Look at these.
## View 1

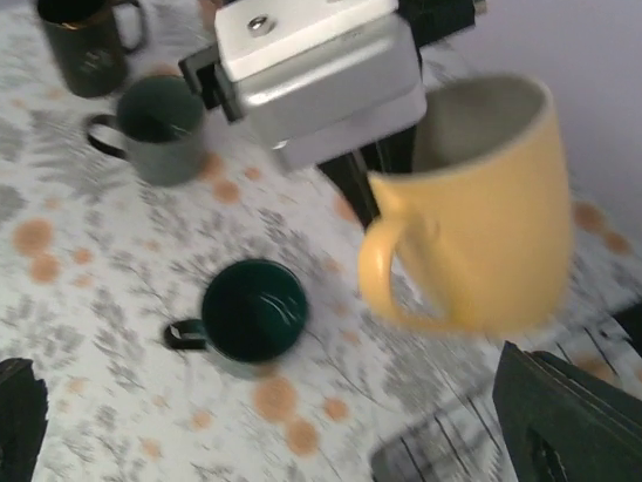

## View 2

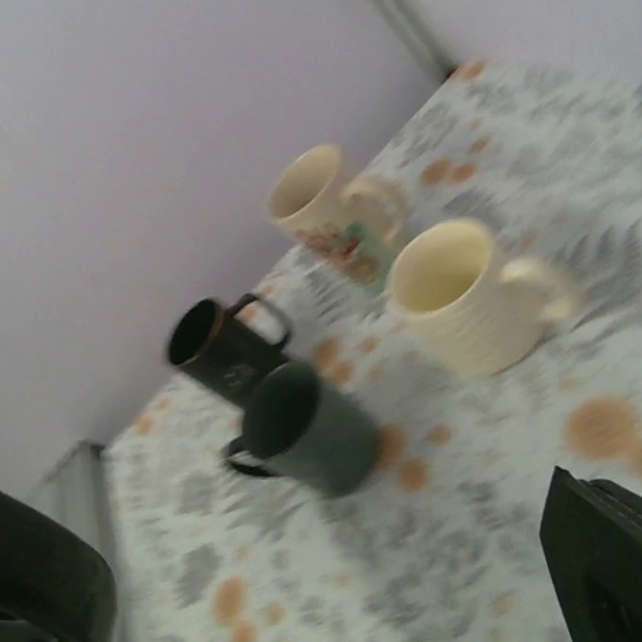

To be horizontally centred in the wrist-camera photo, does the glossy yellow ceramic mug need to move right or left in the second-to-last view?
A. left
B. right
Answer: A
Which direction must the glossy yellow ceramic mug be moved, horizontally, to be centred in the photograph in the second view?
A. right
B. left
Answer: B
